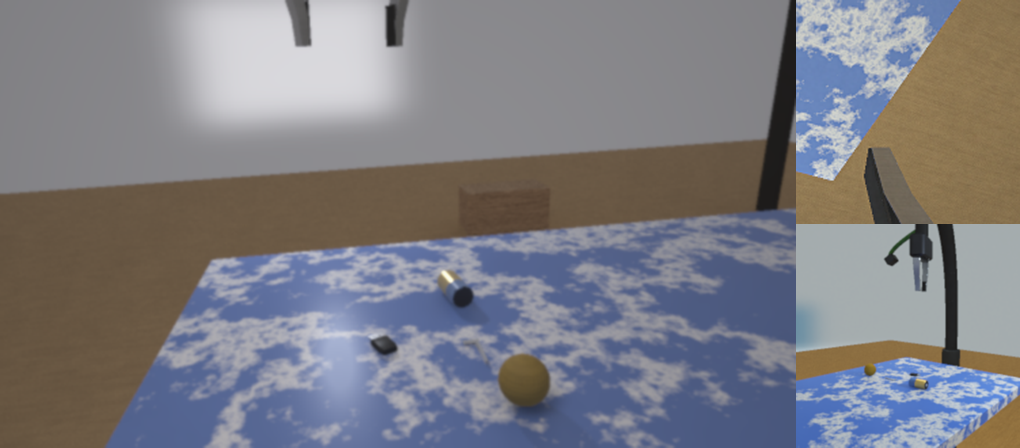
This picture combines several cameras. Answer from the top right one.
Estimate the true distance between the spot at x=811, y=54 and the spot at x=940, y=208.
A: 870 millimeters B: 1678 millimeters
B: 1678 millimeters

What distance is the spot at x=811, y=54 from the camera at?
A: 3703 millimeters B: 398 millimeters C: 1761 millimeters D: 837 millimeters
B: 398 millimeters

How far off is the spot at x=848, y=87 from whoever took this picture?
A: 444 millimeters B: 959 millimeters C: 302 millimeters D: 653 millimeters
A: 444 millimeters

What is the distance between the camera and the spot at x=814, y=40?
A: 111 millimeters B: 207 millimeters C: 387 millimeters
C: 387 millimeters

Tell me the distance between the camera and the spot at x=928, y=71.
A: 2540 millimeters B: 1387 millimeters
B: 1387 millimeters

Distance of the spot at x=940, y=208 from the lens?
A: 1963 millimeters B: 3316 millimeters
A: 1963 millimeters

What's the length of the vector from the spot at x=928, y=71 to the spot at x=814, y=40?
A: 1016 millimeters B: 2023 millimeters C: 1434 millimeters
A: 1016 millimeters

